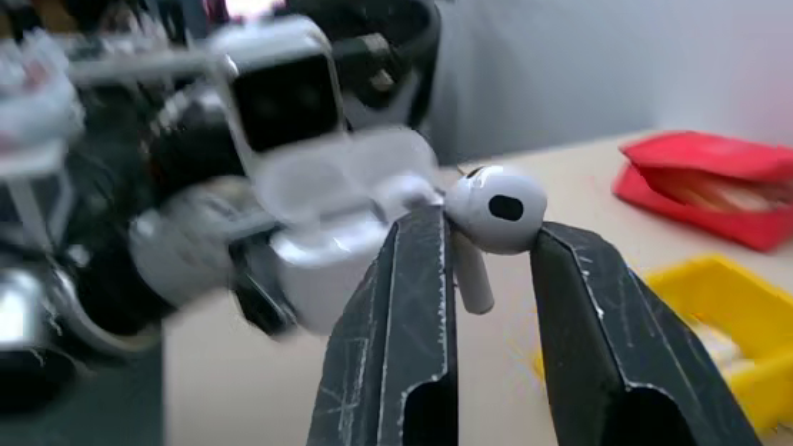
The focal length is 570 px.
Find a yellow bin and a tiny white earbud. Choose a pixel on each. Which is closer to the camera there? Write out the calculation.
Yellow bin: pixel (722, 290), depth ~ 43.0 cm
Tiny white earbud: pixel (496, 205), depth ~ 9.7 cm
Depths: 9.7 < 43.0
Closer: tiny white earbud
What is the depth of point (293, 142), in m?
0.225
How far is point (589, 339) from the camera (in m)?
0.066
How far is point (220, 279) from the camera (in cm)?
30.4
